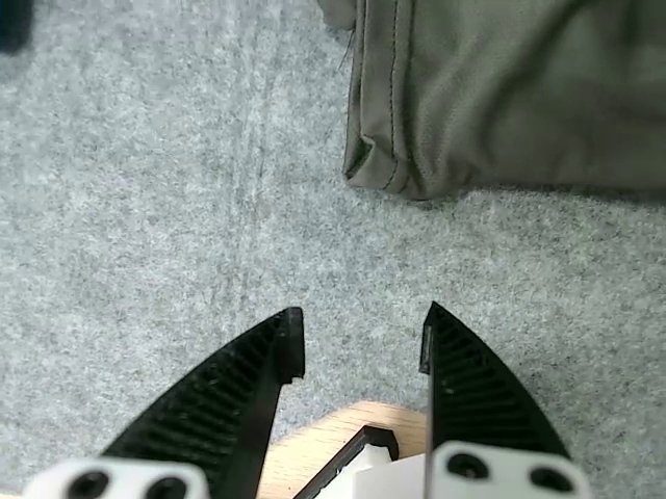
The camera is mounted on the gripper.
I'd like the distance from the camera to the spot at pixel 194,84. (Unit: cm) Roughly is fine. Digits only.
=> 19
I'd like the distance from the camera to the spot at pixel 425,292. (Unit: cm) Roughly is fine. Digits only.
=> 19
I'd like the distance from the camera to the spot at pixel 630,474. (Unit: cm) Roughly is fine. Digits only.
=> 20
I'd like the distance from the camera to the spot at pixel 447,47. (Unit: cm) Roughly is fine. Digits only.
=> 16
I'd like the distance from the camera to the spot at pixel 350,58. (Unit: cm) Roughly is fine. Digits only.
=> 18
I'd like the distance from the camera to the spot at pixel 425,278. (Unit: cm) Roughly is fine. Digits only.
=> 19
